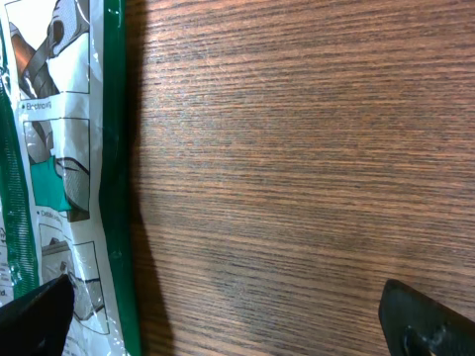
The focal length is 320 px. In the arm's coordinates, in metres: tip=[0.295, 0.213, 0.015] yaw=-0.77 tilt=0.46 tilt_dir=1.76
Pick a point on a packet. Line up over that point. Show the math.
Packet: at (19, 59)
Going straight down, the gripper lands at: (253, 259)
Gap right in the image ≈ -0.100 m
Gap up in the image ≈ 0.076 m
Image right, in the arm's axes = (cos(yaw), sin(yaw)) = (cos(-0.77), sin(-0.77)) = (0.718, -0.696)
Image up, in the arm's axes = (-sin(yaw), cos(yaw)) = (0.696, 0.718)
Move = gap right * image right + gap up * image up = -0.100 * (0.718, -0.696) + 0.076 * (0.696, 0.718) = (-0.019, 0.124) m
New position = tip + move = (0.295, 0.213) + (-0.019, 0.124) = (0.276, 0.337) m
Length of the move = sqrt((-0.019)^2 + 0.124^2) = 0.125 m
Already lined up (within 0.02 m)? 0.125 >= 0.02, so no
